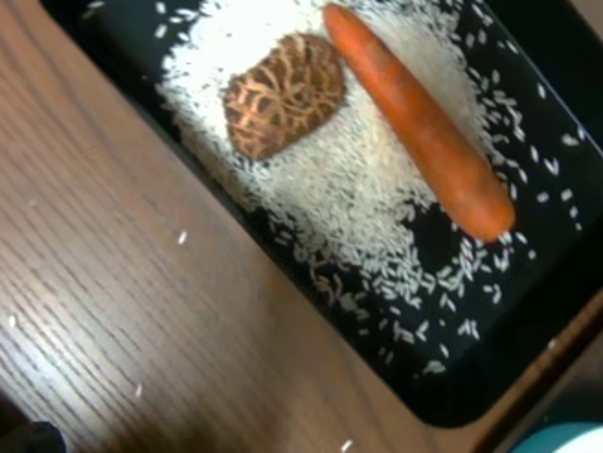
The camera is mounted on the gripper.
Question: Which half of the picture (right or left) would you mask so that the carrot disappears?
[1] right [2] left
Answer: 1

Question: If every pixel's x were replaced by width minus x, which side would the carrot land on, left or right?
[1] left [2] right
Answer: 1

